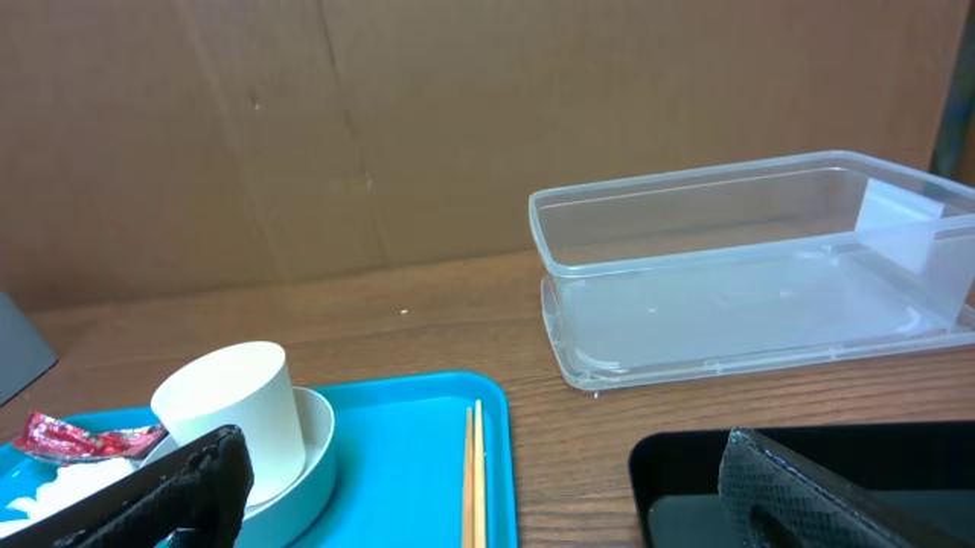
(1) Left or right: which direction should I push the red wrapper seen at x=55, y=442 to close its gap with the photo's centre line?
Solution: Right.
(2) Would a small leftward shift of the gripper, as seen by the wrist camera, take it toward or away from the red wrapper seen at x=55, y=442?
Solution: Toward.
